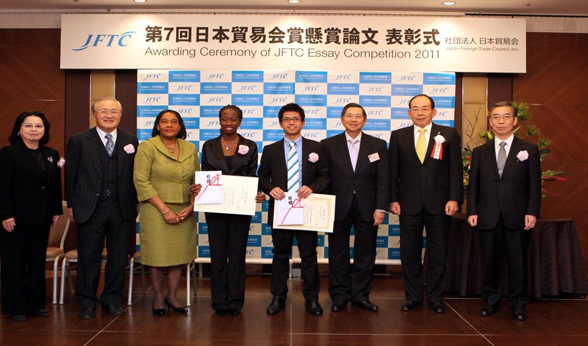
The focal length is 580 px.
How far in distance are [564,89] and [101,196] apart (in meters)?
5.11

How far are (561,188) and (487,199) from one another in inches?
97.2

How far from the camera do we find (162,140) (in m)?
4.46

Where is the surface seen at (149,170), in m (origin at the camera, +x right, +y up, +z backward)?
(-1.09, 0.02, -4.39)

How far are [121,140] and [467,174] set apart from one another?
3.27 metres

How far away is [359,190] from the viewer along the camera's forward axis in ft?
14.9

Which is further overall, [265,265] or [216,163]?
[265,265]

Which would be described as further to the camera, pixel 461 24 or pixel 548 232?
pixel 461 24

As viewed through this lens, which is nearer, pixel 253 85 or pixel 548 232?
pixel 548 232

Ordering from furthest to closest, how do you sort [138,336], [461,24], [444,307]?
[461,24] → [444,307] → [138,336]

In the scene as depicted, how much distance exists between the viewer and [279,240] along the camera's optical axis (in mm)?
4537

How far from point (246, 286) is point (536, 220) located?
2.78m

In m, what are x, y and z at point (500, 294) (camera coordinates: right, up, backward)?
(1.77, -1.04, -4.98)

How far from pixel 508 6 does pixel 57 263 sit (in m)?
5.25

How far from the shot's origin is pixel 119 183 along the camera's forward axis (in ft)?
14.7

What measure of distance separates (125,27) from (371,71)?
272cm

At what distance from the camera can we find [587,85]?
6.57 m

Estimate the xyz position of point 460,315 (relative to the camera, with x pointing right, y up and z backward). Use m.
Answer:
(1.32, -1.13, -4.64)

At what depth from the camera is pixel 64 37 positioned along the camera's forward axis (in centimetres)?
630

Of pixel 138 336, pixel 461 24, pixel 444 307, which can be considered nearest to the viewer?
pixel 138 336

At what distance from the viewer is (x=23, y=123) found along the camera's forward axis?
434 centimetres

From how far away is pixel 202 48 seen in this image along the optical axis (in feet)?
20.7

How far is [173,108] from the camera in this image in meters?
6.39
